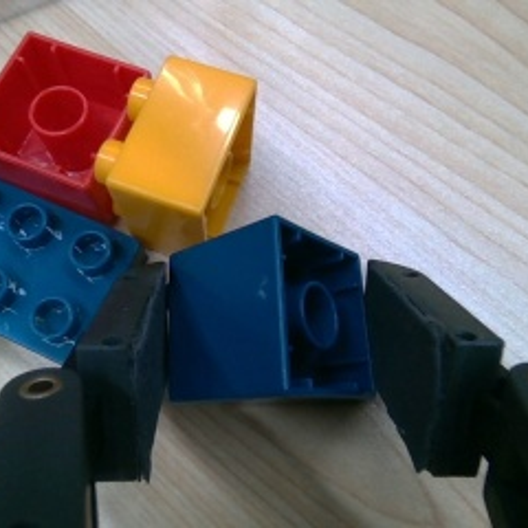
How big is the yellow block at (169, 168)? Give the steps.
True size ≈ 4.0 cm
Edges: (141, 241), (209, 67)
Size in pixels = sqrt((209 - 141)^2 + (241 - 67)^2) = 187 px
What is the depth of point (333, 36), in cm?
13.7
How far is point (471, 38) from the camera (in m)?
0.14
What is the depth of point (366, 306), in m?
0.09
